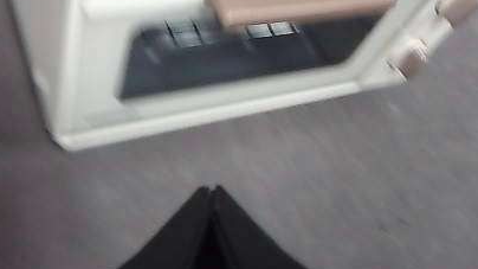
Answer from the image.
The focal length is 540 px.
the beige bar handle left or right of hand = right
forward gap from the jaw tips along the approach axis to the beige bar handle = 9.3 inches
